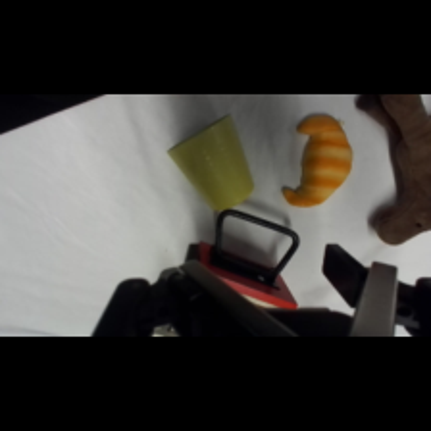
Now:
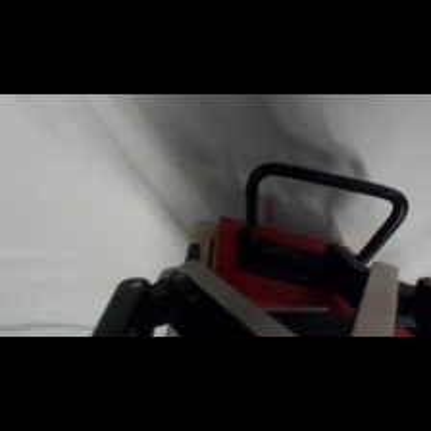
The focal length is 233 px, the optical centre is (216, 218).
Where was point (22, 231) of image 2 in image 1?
[42, 260]
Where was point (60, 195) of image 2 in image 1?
[82, 246]
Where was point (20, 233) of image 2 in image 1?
[40, 260]
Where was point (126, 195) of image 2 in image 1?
[124, 257]
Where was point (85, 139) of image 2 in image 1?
[113, 222]
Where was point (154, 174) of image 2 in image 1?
[146, 251]
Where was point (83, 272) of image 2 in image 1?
[73, 296]
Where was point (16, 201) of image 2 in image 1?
[50, 241]
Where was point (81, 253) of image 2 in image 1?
[78, 283]
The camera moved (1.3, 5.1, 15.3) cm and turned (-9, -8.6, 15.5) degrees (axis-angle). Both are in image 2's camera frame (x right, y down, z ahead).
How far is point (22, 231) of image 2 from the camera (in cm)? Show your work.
In image 1: (42, 260)
Lens distortion: small
With the camera's turn undone = (42, 260) rotated by (9, 8.6, -15.5) degrees = (105, 257)
Parallax in x = 105 − 22 = 83 px
Pixels from centre = 105 − 216 = -111 px
Depth = (focal length × move right − pixels from centre × move ahead) ÷ parallax = (233 × 1.3 − (-111) × 15.3) ÷ 83 = (302.9 − (-1698.3)) ÷ 83 = 2001.2 ÷ 83 = 24.1 cm
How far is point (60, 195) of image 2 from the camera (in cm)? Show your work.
In image 1: (82, 246)
Lens distortion: small
With the camera's turn undone = (82, 246) rotated by (9, 8.6, -15.5) degrees = (133, 236)
Parallax in x = 133 − 60 = 73 px
Pixels from centre = 133 − 216 = -83 px
Depth = (focal length × move right − pixels from centre × move ahead) ÷ parallax = (233 × 1.3 − (-83) × 15.3) ÷ 73 = (302.9 − (-1269.9)) ÷ 73 = 1572.8 ÷ 73 = 21.5 cm
